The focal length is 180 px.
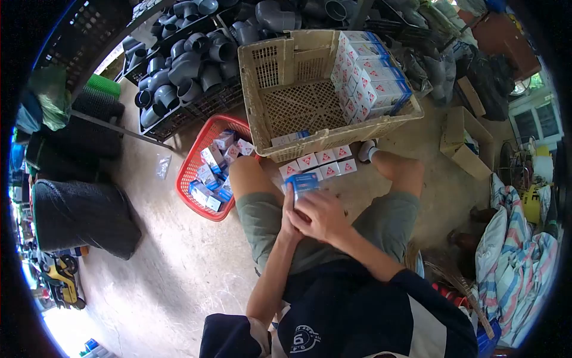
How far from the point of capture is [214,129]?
0.818 m

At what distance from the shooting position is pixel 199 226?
0.963 metres

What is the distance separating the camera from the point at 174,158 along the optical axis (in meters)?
1.005

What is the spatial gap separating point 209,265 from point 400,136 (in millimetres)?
1427

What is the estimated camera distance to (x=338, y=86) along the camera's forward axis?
0.630 metres

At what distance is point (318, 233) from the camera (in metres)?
0.354

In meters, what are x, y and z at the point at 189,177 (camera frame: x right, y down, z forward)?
(-0.494, -0.023, 0.806)

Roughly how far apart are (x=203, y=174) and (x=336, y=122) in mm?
634

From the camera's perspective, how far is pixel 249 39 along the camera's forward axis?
0.607 m

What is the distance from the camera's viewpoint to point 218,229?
3.175 feet

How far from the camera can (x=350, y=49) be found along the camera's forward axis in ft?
1.392

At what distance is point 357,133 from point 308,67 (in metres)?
0.329

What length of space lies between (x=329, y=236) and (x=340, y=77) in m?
0.560

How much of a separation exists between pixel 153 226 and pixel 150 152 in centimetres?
50.0

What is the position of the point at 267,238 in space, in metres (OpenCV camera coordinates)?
(-0.054, 0.137, 0.437)

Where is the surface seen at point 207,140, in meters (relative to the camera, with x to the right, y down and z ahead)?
(-0.405, -0.208, 0.823)

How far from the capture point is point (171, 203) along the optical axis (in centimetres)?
98.7

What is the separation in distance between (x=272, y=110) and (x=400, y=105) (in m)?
0.456
